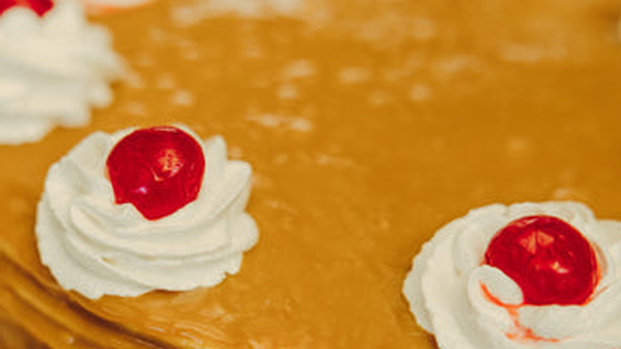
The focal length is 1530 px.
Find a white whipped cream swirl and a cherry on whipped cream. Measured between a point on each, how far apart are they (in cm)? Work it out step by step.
White whipped cream swirl: at (138, 241), depth ≈ 27.8 cm
Cherry on whipped cream: at (545, 260), depth ≈ 26.3 cm
Gap in the image plane ≈ 7.0 cm
Depth gap = 27.8 - 26.3 = 1.5 cm
Straight-line distance = √(gap in the image plane² + depth gap²) = √(7.0² + 1.5²) = 7.2 cm
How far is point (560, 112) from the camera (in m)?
0.336
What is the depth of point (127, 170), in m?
0.281
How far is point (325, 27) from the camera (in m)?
0.367
